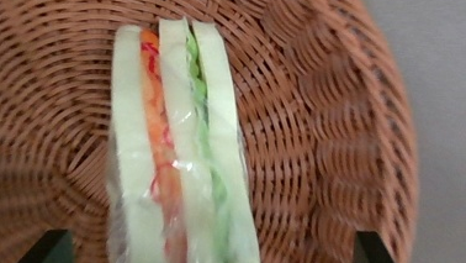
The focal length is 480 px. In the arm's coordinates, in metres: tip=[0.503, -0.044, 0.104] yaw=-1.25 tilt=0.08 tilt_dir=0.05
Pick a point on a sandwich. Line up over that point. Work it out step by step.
Sandwich: pixel (185, 216)
Going straight down, the gripper lands at: (220, 213)
Gap right in the picture: about -0.014 m
Gap up in the picture: about 0.000 m
Picture right, in the arm's axes = (cos(yaw), sin(yaw)) = (cos(-1.25), sin(-1.25)) = (0.315, -0.949)
Picture up, in the arm's axes = (-sin(yaw), cos(yaw)) = (0.949, 0.315)
Move = gap right * picture right + gap up * picture up = -0.014 * (0.315, -0.949) + 0.000 * (0.949, 0.315) = (-0.004, 0.013) m
New position = tip + move = (0.503, -0.044) + (-0.004, 0.013) = (0.499, -0.031) m
Length of the move = sqrt((-0.004)^2 + 0.013^2) = 0.014 m
Lined up before moving (within 0.02 m)? 0.014 < 0.02, so yes
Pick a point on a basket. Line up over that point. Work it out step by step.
Basket: pixel (3, 93)
Going straight down, the gripper lands at: (220, 213)
Gap right in the picture: about -0.114 m
Gap up in the picture: about 0.043 m
Picture right, in the arm's axes = (cos(yaw), sin(yaw)) = (cos(-1.25), sin(-1.25)) = (0.315, -0.949)
Picture up, in the arm's axes = (-sin(yaw), cos(yaw)) = (0.949, 0.315)
Move = gap right * picture right + gap up * picture up = -0.114 * (0.315, -0.949) + 0.043 * (0.949, 0.315) = (0.005, 0.122) m
New position = tip + move = (0.503, -0.044) + (0.005, 0.122) = (0.508, 0.078) m
Length of the move = sqrt(0.005^2 + 0.122^2) = 0.122 m
Lined up before moving (within 0.02 m)? 0.122 >= 0.02, so no
